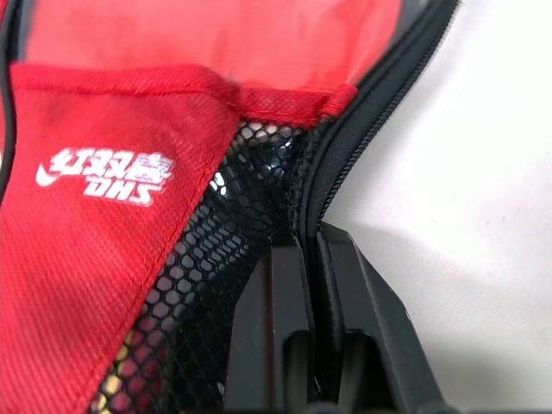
<question>distance camera the white logo at 103,175
Report lengths in inches.</question>
<answer>3.9 in.</answer>
<question>Estimate the depth separation of the spot at 163,78 relative to the spot at 25,330. Report lengths in inches.</question>
<answer>1.1 in.</answer>
<question>camera to the spot at 243,246 distance pls
Report lengths in inches.</question>
<answer>3.8 in.</answer>
<question>For this image, determine the depth of the spot at 516,252. Report lengths in inches.</question>
<answer>4.0 in.</answer>
<question>What's the distance to the spot at 141,266 from the camera position? Report lengths in inches.</question>
<answer>3.4 in.</answer>
